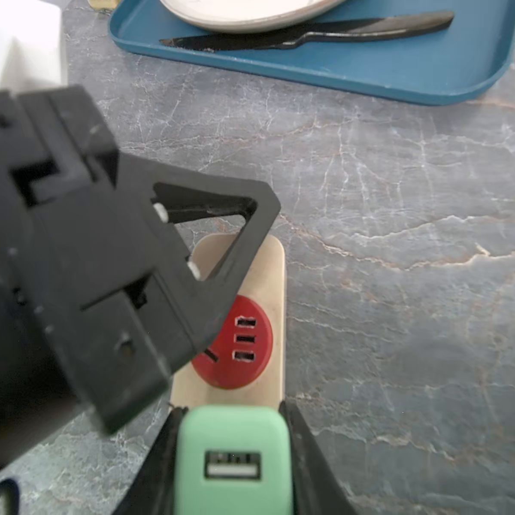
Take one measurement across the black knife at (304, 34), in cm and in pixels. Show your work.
Actual span ~ 20.0 cm
Edge pixels: (174, 47), (451, 21)
Apparent span = sqrt((451 - 174)**2 + (47 - 21)**2) = 278 px
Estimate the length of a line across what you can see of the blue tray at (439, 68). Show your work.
Actual span ~ 26.9 cm
Edge pixels: (134, 52), (512, 52)
Apparent span = 512 - 134 = 378 px
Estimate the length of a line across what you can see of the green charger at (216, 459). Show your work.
Actual span ~ 2.7 cm
Edge pixels: (175, 459), (290, 459)
Apparent span = 290 - 175 = 115 px
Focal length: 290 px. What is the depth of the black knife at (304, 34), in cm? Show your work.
Distance from the camera = focal length * actual span / apparent span = 290 * 20.0 / 278 = 20.9 cm
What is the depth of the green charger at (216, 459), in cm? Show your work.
Distance from the camera = focal length * actual span / apparent span = 290 * 2.7 / 115 = 6.8 cm
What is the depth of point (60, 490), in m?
0.143
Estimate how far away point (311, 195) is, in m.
0.173
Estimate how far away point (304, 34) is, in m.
0.211
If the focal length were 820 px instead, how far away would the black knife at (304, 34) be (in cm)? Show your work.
Distance from the camera = focal length * actual span / apparent span = 820 * 20.0 / 278 = 59.0 cm
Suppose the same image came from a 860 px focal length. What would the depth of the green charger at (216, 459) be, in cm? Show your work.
Distance from the camera = focal length * actual span / apparent span = 860 * 2.7 / 115 = 20.2 cm
